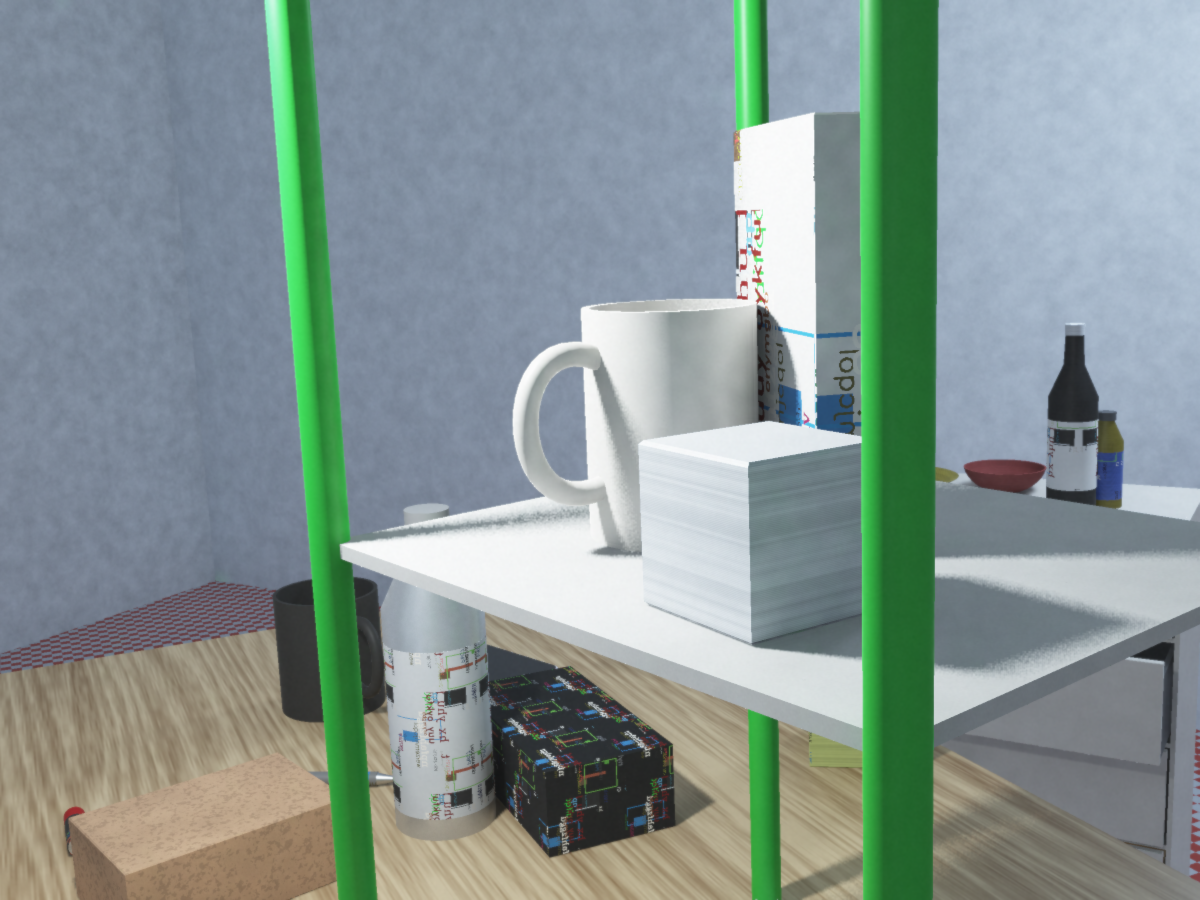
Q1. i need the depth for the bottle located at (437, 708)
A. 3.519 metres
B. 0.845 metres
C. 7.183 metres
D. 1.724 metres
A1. B

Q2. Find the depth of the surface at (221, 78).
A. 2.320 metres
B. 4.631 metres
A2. B

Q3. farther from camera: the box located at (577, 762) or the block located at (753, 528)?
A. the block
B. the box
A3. B

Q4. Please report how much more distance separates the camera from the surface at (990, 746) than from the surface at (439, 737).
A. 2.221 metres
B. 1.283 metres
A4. B

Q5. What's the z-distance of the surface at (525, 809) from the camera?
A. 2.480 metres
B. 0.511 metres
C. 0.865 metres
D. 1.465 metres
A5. C

